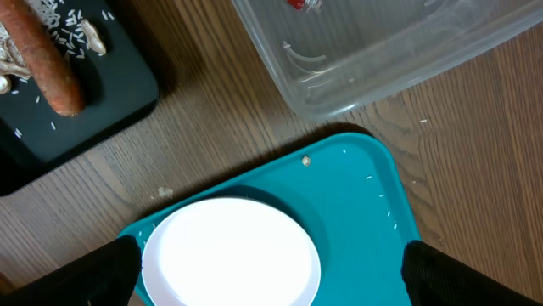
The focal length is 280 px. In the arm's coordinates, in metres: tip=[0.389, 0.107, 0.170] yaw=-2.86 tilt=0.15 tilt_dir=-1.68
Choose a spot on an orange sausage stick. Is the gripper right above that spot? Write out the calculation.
Orange sausage stick: at (47, 59)
Where the gripper would land: (262, 131)
Error right in the picture ≈ -0.168 m
Error up in the picture ≈ 0.064 m
Picture right, in the arm's axes = (cos(yaw), sin(yaw)) = (cos(-2.86), sin(-2.86)) = (-0.961, -0.278)
Picture up, in the arm's axes = (-sin(yaw), cos(yaw)) = (0.278, -0.961)
Move = error right * picture right + error up * picture up = -0.168 * (-0.961, -0.278) + 0.064 * (0.278, -0.961) = (0.179, -0.015) m
New position = tip + move = (0.389, 0.107) + (0.179, -0.015) = (0.568, 0.092) m
Distance to move = sqrt(0.179^2 + (-0.015)^2) = 0.180 m
Lined up (within 0.02 m)? 0.180 >= 0.02, so no
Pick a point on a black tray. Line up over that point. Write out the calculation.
Black tray: at (111, 93)
Where the gripper would land: (262, 131)
Error right in the picture ≈ -0.134 m
Error up in the picture ≈ 0.035 m
Picture right, in the arm's axes = (cos(yaw), sin(yaw)) = (cos(-2.86), sin(-2.86)) = (-0.961, -0.278)
Picture up, in the arm's axes = (-sin(yaw), cos(yaw)) = (0.278, -0.961)
Move = error right * picture right + error up * picture up = -0.134 * (-0.961, -0.278) + 0.035 * (0.278, -0.961) = (0.139, 0.004) m
New position = tip + move = (0.389, 0.107) + (0.139, 0.004) = (0.528, 0.111) m
Distance to move = sqrt(0.139^2 + 0.004^2) = 0.139 m
Lined up before moving (within 0.02 m)? 0.139 >= 0.02, so no
